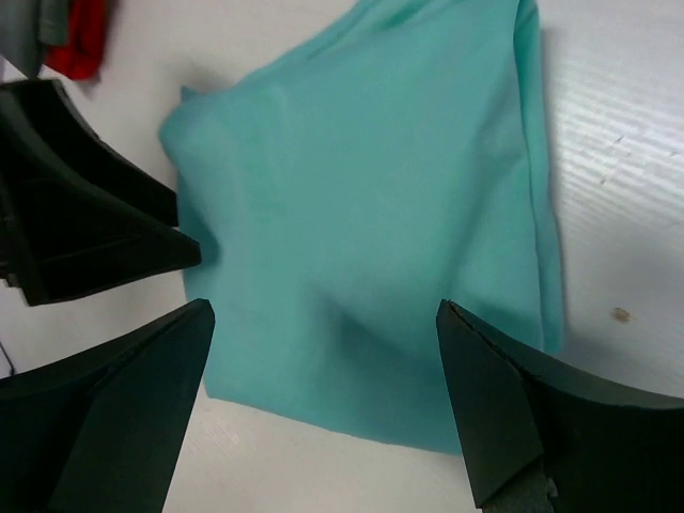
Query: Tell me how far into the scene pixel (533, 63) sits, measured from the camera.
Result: 17.0 cm
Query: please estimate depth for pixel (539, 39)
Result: 16.9 cm
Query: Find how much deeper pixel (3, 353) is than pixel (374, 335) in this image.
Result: 41.9 cm
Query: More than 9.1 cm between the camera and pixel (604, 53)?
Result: yes
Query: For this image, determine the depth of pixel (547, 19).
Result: 17.7 cm
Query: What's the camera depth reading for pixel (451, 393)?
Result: 13.2 cm
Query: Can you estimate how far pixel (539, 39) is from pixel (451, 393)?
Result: 14.5 cm
